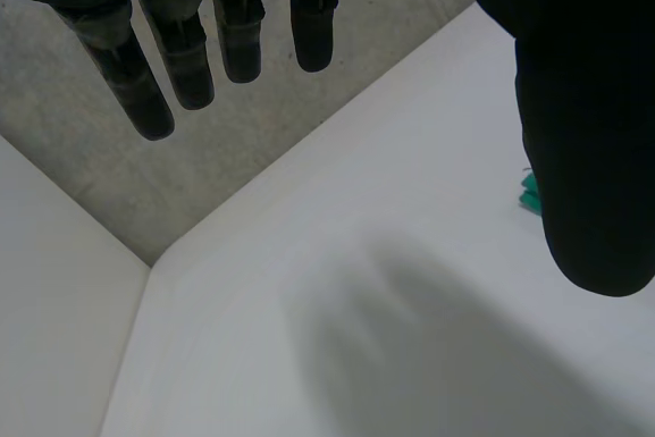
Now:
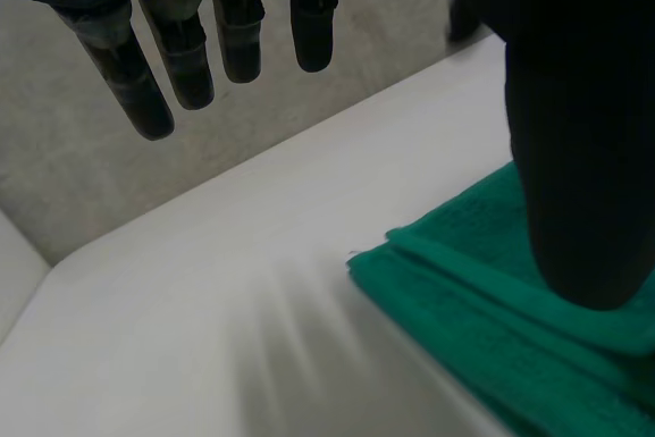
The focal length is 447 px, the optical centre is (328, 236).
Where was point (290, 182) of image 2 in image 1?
[385, 130]
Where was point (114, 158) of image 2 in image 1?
[189, 146]
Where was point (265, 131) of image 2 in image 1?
[336, 87]
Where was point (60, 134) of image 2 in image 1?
[134, 131]
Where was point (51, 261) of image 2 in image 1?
[149, 262]
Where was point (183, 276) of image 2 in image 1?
[298, 248]
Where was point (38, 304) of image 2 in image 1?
[148, 304]
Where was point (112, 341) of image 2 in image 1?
[242, 326]
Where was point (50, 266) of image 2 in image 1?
[149, 266]
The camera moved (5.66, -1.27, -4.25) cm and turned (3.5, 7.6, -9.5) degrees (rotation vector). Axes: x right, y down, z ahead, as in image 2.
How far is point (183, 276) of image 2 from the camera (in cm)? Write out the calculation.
In image 1: (298, 248)
Lens distortion: small
Corrected for the turn = (298, 248) rotated by (-3.5, -7.6, 9.5) degrees = (234, 266)
Disparity in x = 234 - 183 = 51 px
Pixels from centre = 234 - 328 = -94 px
Depth = (focal length · move right - pixels from centre · move ahead) / disparity = (447 · 5.66 - (-94) · (-4.25)) / 51 = (2530.02 - 399.5) / 51 = 2130.52 / 51 = 41.8 cm
